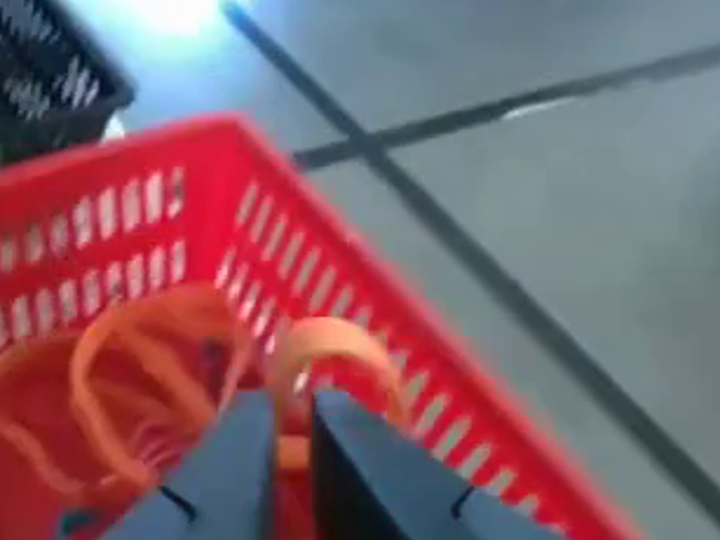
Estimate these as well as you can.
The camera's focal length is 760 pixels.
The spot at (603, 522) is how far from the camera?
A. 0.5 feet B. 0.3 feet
A
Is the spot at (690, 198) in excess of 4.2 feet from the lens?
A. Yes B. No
A
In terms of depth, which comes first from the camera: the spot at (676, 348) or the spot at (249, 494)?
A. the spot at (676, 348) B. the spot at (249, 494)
B
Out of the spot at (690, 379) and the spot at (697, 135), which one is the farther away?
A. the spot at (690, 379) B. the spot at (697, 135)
B
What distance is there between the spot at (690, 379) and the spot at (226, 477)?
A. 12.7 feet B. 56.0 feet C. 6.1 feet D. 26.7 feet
C
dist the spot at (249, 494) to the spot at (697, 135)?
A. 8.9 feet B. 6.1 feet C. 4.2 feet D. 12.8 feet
A
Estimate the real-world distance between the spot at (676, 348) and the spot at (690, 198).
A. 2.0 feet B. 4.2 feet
A
